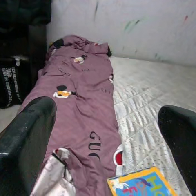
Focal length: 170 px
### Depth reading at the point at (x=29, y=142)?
64 mm, roughly.

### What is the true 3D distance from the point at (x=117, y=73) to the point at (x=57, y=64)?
~419 mm

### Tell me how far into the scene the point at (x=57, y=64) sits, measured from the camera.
That's 1095 mm.

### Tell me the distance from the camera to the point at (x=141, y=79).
About 1151 mm.

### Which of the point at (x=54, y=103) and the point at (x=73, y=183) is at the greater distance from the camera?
The point at (x=73, y=183) is more distant.

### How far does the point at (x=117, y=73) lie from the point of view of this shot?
The depth is 1179 mm.

